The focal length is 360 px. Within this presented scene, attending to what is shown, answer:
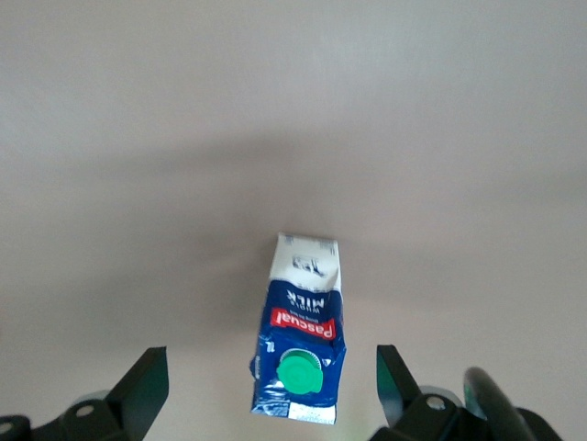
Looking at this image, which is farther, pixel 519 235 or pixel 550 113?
pixel 519 235

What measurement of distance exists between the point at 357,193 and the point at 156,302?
1.019 ft

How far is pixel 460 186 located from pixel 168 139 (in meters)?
0.35

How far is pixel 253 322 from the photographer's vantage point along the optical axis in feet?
1.63

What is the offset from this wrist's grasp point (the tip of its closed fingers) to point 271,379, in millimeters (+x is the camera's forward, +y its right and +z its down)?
(127, -9, 70)

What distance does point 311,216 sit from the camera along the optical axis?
0.44 m

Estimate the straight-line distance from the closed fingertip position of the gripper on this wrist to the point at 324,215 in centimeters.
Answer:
29.0

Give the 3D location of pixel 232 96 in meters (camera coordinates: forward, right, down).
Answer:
(0.397, -0.071, -0.140)

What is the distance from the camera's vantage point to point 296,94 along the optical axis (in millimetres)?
394

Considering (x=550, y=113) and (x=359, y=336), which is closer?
(x=550, y=113)

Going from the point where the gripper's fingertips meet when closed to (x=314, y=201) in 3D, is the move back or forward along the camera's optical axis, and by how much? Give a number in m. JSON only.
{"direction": "forward", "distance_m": 0.272}

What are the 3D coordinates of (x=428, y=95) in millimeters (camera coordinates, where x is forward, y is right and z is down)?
(391, 147, -140)

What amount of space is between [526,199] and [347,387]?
0.36m

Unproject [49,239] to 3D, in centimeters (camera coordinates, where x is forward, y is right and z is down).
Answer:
(46.1, -32.4, 2.3)

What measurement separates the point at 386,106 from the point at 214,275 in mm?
300

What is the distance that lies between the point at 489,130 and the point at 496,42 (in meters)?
0.09

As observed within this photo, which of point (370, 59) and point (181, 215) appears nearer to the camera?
point (370, 59)

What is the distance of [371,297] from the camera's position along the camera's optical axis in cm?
47.9

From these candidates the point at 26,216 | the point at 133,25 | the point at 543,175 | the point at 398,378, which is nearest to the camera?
the point at 398,378

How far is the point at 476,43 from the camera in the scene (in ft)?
1.22

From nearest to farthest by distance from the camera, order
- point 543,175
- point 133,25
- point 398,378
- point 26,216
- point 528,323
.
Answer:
1. point 398,378
2. point 133,25
3. point 543,175
4. point 26,216
5. point 528,323

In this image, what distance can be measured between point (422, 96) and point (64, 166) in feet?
1.41

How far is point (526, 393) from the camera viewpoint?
0.53m

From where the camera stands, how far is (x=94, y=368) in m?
0.53

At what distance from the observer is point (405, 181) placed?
425 mm

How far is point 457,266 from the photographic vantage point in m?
0.46

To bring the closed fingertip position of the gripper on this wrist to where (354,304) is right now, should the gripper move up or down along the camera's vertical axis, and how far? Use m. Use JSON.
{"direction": "down", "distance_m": 0.053}
